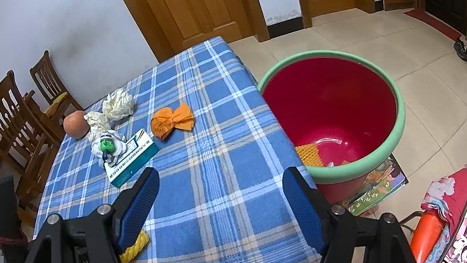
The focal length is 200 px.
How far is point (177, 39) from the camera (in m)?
1.743
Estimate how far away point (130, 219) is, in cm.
7.2
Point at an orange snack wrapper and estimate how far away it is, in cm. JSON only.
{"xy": [164, 119], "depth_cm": 28.4}
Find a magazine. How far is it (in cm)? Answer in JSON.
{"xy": [374, 191], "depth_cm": 33.3}
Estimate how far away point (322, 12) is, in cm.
163.4
